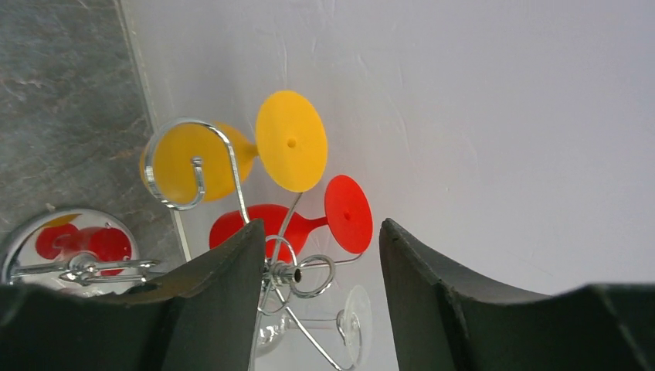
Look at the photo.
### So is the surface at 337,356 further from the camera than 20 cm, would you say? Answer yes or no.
Yes.

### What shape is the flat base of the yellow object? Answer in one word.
Round

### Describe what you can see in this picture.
Your two dark gripper fingers are in front of a metal wire rack holding yellow, red and clear stemmed glasses, with a plain pale surface and a dark grey mottled surface behind it.

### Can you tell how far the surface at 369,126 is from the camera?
38.9 cm.

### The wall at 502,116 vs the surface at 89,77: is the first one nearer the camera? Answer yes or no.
Yes.

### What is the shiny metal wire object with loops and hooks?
A wire rack for glasses

